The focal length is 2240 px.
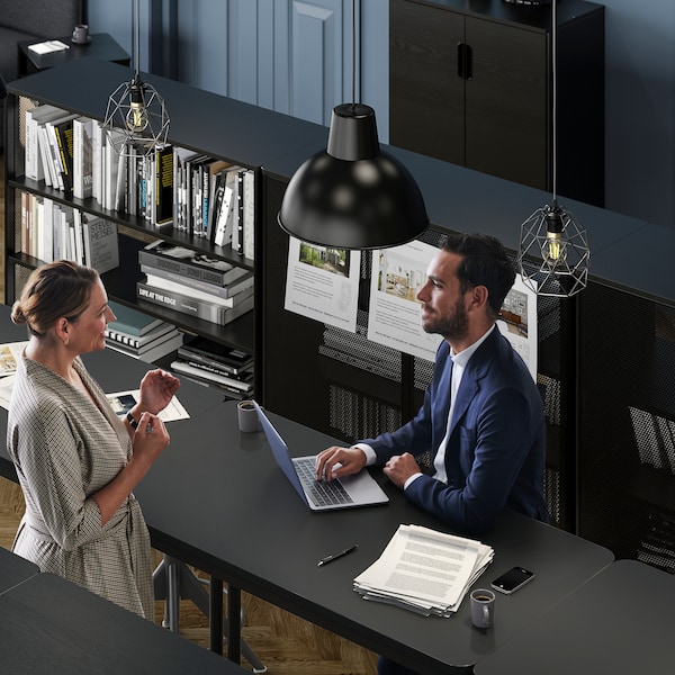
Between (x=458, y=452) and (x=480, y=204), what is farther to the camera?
(x=480, y=204)

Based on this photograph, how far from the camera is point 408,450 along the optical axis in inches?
251

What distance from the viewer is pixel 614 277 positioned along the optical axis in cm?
655

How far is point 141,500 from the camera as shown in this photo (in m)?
6.12

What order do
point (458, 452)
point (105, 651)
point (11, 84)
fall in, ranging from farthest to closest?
point (11, 84) > point (458, 452) > point (105, 651)

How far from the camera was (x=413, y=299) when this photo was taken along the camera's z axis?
7.35m

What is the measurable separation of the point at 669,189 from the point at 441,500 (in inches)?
167

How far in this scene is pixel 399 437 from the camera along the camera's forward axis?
6396 millimetres

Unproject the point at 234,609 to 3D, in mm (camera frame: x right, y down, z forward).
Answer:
(-293, 772, 6355)

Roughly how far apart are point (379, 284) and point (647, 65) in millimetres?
2688

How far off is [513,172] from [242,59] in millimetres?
2474

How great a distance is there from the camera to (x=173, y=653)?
3146 millimetres

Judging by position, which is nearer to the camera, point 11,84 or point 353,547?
point 353,547

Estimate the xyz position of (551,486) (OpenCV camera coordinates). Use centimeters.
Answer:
(68, 47, 710)

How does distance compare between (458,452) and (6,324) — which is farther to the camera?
(6,324)

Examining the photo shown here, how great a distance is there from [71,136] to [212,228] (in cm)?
84

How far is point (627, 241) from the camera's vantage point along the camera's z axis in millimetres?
6935

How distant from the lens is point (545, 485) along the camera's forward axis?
7126 millimetres

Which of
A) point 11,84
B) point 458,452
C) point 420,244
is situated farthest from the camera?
point 11,84

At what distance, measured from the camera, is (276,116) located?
853cm

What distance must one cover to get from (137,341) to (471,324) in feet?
10.3

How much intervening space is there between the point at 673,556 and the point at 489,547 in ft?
3.91

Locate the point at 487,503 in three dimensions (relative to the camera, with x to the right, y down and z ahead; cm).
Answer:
(39, 43, 578)
